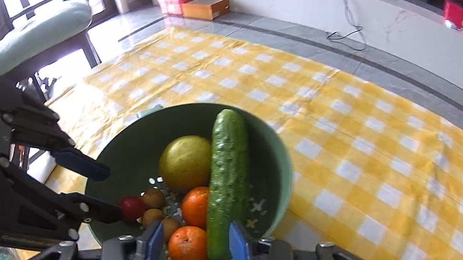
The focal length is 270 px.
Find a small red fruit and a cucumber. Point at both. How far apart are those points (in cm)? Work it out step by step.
Small red fruit: at (132, 207), depth ≈ 28.0 cm
Cucumber: at (228, 180), depth ≈ 24.3 cm
Offset across the image ≈ 10.2 cm
Depth offset = 28.0 - 24.3 = 3.7 cm
Total distance = √(offset across the image² + depth offset²) = √(10.2² + 3.7²) = 10.9 cm
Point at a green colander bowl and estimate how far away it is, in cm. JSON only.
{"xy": [268, 154], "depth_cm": 26.7}
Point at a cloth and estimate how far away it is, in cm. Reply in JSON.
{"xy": [363, 135], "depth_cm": 33.3}
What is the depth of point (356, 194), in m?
0.28
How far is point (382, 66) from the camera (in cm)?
110.7
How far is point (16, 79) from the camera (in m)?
0.79
